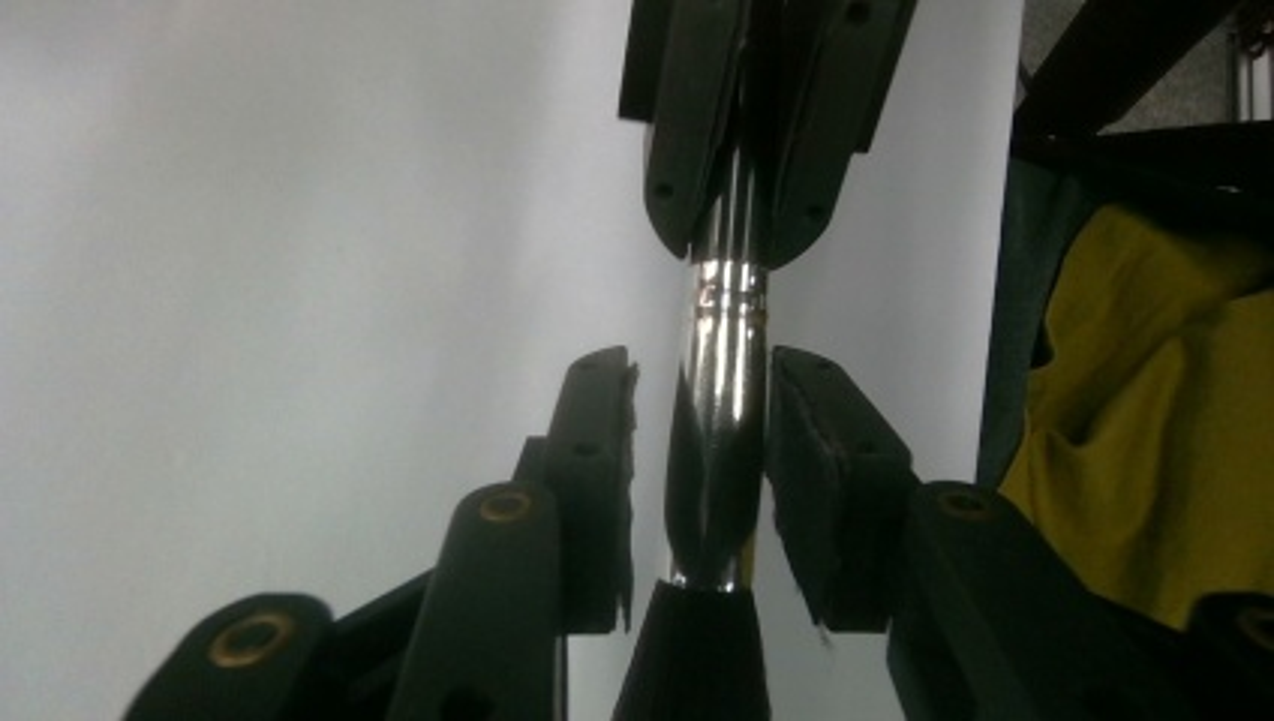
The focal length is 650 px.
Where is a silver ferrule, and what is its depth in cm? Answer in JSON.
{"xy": [719, 419], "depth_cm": 8.6}
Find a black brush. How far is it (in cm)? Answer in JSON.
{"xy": [695, 671], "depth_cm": 7.8}
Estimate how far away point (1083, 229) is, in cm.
28.9
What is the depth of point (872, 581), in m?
0.071
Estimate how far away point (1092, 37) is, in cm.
32.1
